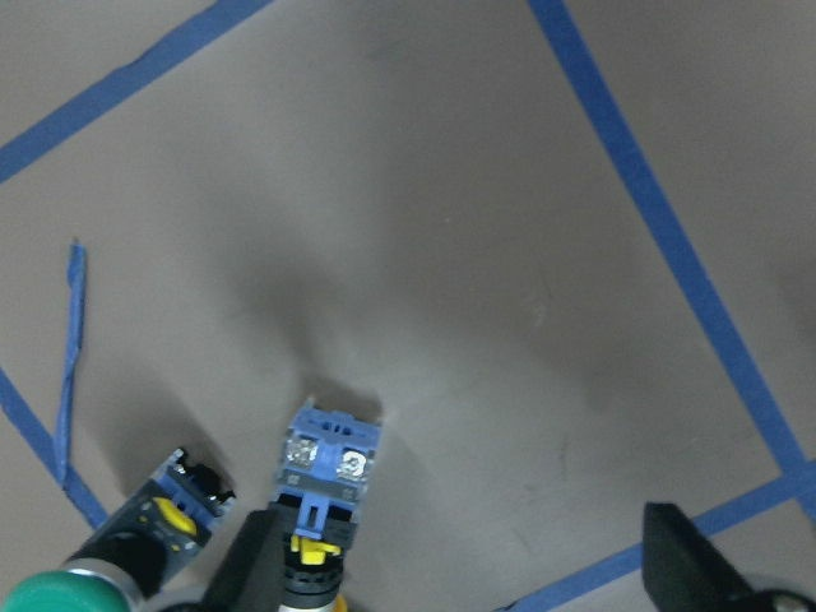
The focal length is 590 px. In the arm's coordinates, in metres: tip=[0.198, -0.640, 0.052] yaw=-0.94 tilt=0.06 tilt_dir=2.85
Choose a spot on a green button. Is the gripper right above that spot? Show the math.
Green button: at (52, 592)
Spot straight below the gripper: (453, 440)
Gap right in the image ~ -0.104 m
Gap up in the image ~ -0.012 m
Image right, in the arm's axes = (cos(yaw), sin(yaw)) = (cos(-0.94), sin(-0.94)) = (0.590, -0.808)
Image up, in the arm's axes = (-sin(yaw), cos(yaw)) = (0.808, 0.590)
Move = gap right * image right + gap up * image up = -0.104 * (0.590, -0.808) + (-0.012) * (0.808, 0.590) = (-0.071, 0.077) m
Target = tip + move = (0.198, -0.640) + (-0.071, 0.077) = (0.127, -0.563) m
Length of the move = sqrt((-0.071)**2 + 0.077**2) = 0.105 m
Lined up (within 0.02 m)? 0.105 >= 0.02, so no
